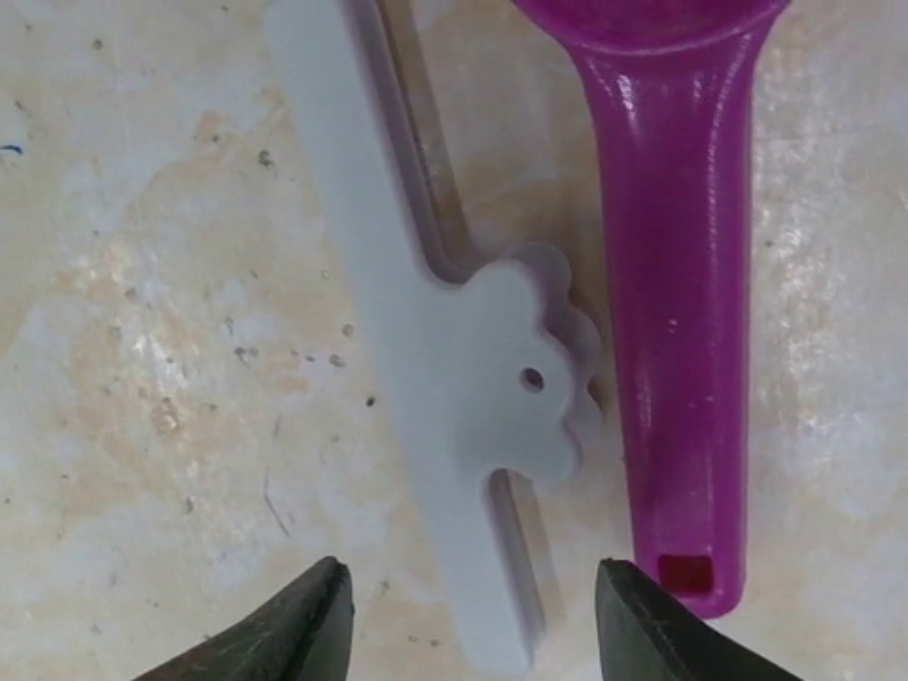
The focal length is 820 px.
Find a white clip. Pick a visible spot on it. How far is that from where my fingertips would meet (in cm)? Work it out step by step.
Where the fingertips would meet: pixel (478, 572), depth ≈ 14.9 cm
White clip: pixel (479, 339), depth ≈ 16.1 cm
Ahead = object depth − fingertip depth = 16.1 − 14.9 = 1.2 cm
Right of the fingertips ≈ 0.0 cm
Down from the fingertips ≈ -4.4 cm
Straight-line distance = √(ahead² + right² + down²) = √(1.2² + 0.0² + (-4.4)²) = 4.6 cm
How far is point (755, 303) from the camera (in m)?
0.17
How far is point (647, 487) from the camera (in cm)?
15.4
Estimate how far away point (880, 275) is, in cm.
16.1
